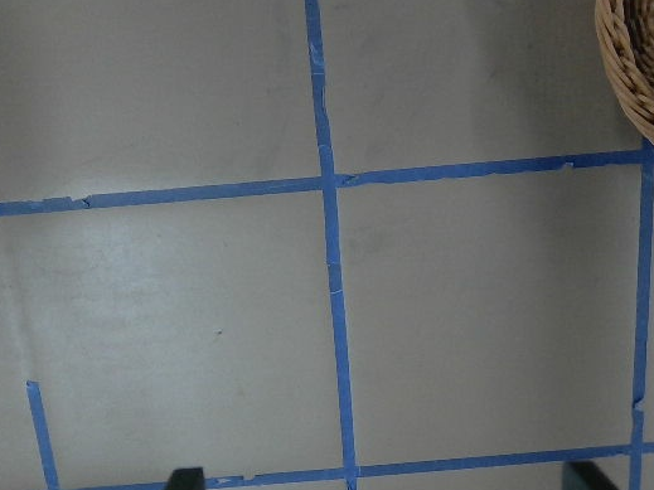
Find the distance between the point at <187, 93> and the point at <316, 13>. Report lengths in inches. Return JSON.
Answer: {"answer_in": 4.2}
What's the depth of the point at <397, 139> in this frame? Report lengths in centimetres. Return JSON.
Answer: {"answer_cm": 42.9}
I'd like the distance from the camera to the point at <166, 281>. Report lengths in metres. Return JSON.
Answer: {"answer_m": 0.449}
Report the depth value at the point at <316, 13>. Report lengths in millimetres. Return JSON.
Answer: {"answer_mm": 413}
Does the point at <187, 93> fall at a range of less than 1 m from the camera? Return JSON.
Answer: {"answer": true}
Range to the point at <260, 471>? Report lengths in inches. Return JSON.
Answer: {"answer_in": 18.8}
